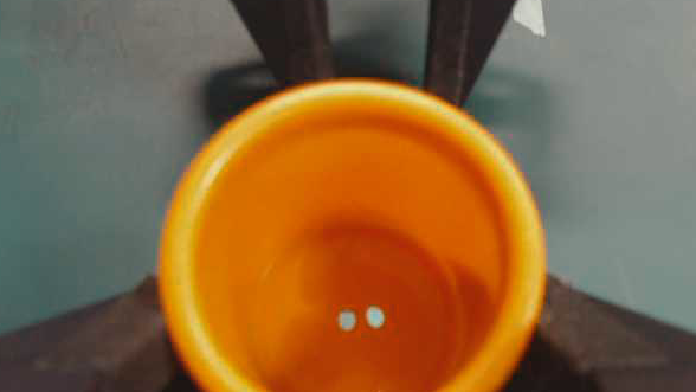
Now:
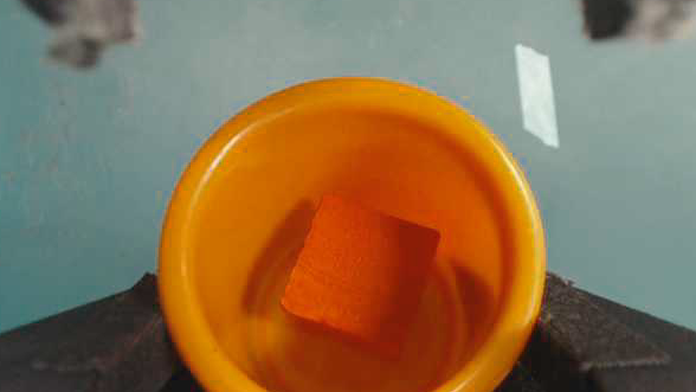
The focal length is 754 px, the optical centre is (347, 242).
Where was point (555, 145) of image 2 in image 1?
[543, 32]
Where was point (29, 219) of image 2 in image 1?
[50, 96]
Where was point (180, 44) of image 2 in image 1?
out of view
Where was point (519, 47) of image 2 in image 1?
out of view
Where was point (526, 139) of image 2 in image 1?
[516, 30]
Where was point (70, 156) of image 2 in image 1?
[90, 43]
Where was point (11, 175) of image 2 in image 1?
[34, 59]
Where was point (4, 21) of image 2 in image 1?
out of view
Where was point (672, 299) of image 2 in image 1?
[653, 166]
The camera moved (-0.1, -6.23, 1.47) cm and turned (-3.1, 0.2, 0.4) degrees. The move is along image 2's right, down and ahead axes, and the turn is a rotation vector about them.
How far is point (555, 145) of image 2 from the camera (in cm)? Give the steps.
Match in image 1: (543, 32)
Lens distortion: small
With the camera's turn undone = (543, 32) rotated by (3.1, -0.2, -0.4) degrees = (542, -14)
Parallax in y = -14 − 145 = -159 px
Pixels from centre = -14 − 242 = -256 px
Depth = (focal length × move down − pixels from centre × move ahead) ÷ parallax = (754 × (-6.23) − (-256) × 1.47) ÷ (-159) = (-4697.42 − (-376.32)) ÷ (-159) = -4321.1 ÷ (-159) = 27.2 cm
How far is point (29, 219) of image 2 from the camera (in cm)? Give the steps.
Match in image 1: (50, 96)
Lens distortion: small
With the camera's turn undone = (50, 96) rotated by (3.1, -0.2, -0.4) degrees = (42, 55)
Parallax in y = 55 − 219 = -164 px
Pixels from centre = 55 − 242 = -187 px
Depth = (focal length × move down − pixels from centre × move ahead) ÷ parallax = (754 × (-6.23) − (-187) × 1.47) ÷ (-164) = (-4697.42 − (-274.89)) ÷ (-164) = -4422.53 ÷ (-164) = 27.0 cm
